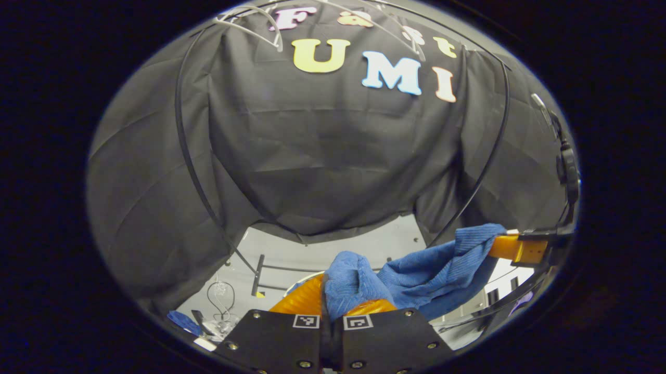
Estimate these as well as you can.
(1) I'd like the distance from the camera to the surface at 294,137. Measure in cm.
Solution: 84.1 centimetres
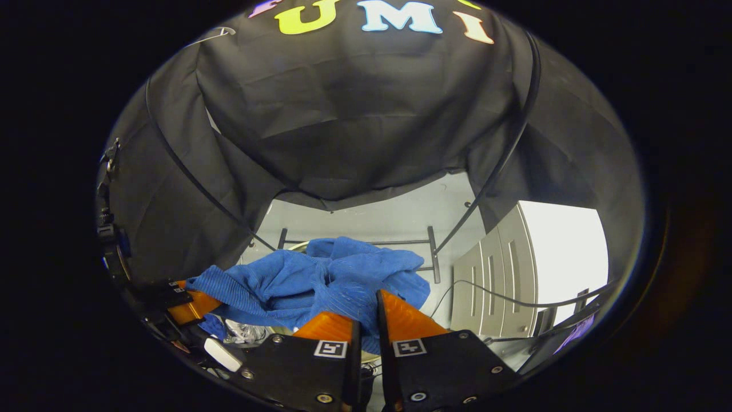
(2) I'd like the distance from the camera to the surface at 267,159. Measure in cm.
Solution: 91.1 centimetres
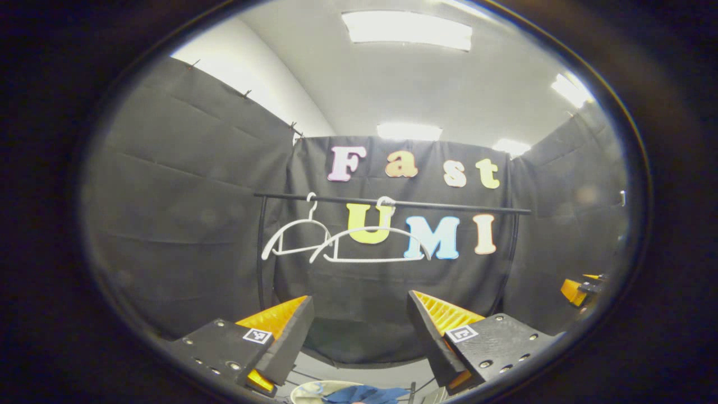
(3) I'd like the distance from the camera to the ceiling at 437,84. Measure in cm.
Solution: 180.2 centimetres
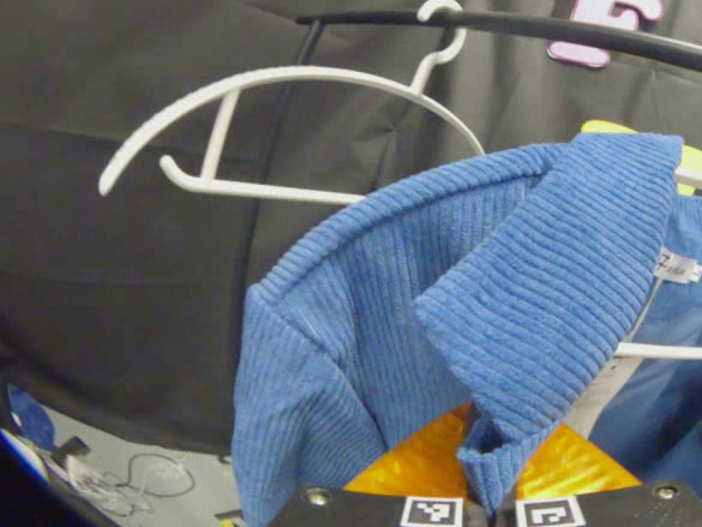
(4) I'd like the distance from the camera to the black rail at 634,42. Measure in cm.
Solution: 13.8 centimetres
